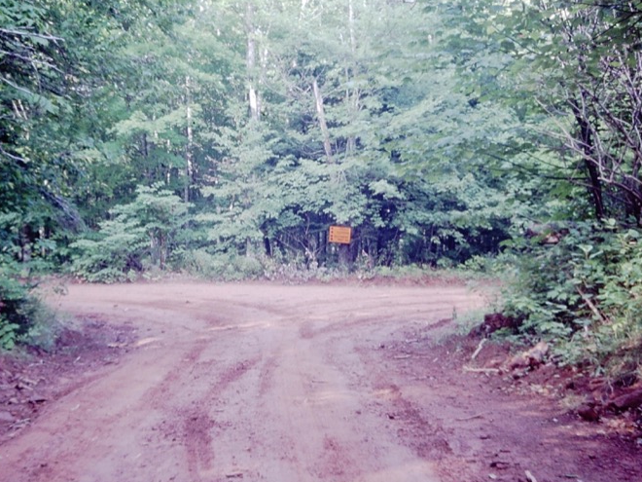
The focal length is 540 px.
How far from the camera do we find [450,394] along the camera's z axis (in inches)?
260

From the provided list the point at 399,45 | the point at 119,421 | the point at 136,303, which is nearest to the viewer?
the point at 119,421

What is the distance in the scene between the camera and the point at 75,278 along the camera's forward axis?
858 inches

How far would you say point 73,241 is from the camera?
21966 mm

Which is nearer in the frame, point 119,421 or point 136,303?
point 119,421

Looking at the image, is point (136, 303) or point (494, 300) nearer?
point (494, 300)

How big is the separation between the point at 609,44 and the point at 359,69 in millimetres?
18659

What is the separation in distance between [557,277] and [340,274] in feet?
48.1

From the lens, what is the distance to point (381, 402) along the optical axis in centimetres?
615

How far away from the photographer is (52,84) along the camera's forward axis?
9338 mm

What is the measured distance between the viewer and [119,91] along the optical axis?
35.5ft

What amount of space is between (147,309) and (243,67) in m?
14.6

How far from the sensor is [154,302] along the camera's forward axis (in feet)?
49.7

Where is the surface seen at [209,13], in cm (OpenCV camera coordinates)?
(-514, -1035, 2500)

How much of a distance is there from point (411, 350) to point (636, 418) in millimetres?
4464

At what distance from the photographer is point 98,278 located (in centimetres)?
2145

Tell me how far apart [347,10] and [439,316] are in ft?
54.8

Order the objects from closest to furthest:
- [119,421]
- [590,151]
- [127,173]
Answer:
[119,421], [590,151], [127,173]

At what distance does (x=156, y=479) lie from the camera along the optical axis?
3930mm

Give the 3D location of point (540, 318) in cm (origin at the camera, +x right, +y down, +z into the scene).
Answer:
(306, 111, 791)

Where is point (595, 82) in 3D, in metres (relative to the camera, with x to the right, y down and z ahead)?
(3.70, -2.13, 7.94)

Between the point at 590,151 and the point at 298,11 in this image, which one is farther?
the point at 298,11

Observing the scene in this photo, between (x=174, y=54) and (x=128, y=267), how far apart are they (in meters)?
10.5
